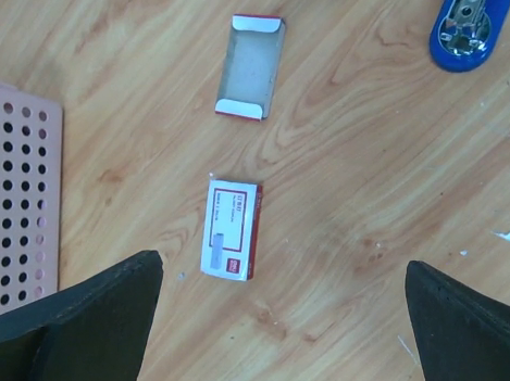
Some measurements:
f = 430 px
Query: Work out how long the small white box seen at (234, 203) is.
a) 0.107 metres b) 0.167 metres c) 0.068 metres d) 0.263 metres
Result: c
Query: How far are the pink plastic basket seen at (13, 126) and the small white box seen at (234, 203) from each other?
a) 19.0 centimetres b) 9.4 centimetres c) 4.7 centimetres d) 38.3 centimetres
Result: a
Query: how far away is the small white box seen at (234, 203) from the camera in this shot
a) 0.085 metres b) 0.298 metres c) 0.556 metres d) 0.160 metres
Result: b
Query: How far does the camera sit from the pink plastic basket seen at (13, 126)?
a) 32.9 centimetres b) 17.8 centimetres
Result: a
